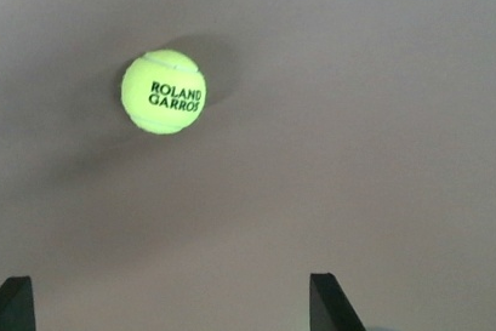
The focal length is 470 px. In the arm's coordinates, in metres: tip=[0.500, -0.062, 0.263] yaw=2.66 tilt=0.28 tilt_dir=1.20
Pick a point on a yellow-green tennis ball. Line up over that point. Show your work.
Yellow-green tennis ball: at (164, 85)
Where the gripper would land: (176, 81)
Error right in the image ~ -0.009 m
Error up in the image ~ -0.002 m
Image right, in the arm's axes = (cos(yaw), sin(yaw)) = (cos(2.66), sin(2.66)) = (-0.886, 0.463)
Image up, in the arm's axes = (-sin(yaw), cos(yaw)) = (-0.463, -0.886)
Move = error right * image right + error up * image up = -0.009 * (-0.886, 0.463) + (-0.002) * (-0.463, -0.886) = (0.009, -0.002) m
Goal = tip + move = (0.500, -0.062) + (0.009, -0.002) = (0.509, -0.064) m
Distance to move = sqrt(0.009**2 + (-0.002)**2) = 0.009 m
Lined up to begin with (within 0.02 m)? 0.009 < 0.02, so yes
